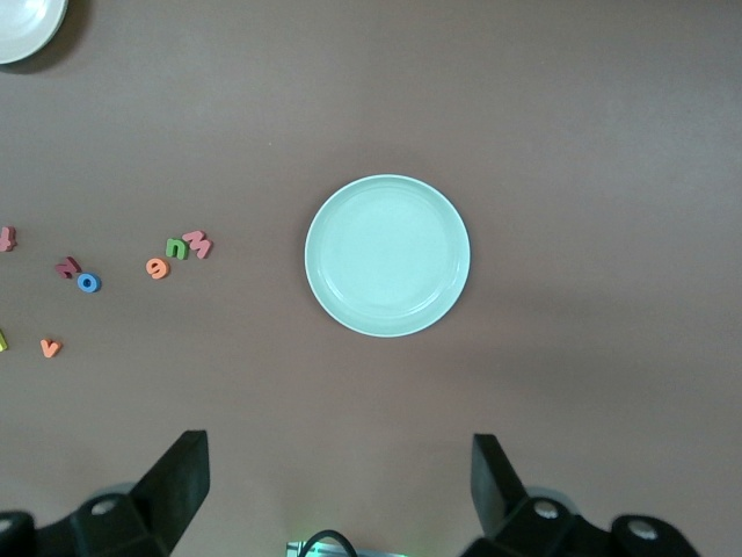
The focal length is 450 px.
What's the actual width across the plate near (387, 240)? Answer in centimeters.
It's about 19.6 cm across.

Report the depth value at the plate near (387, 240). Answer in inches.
21.8 in.

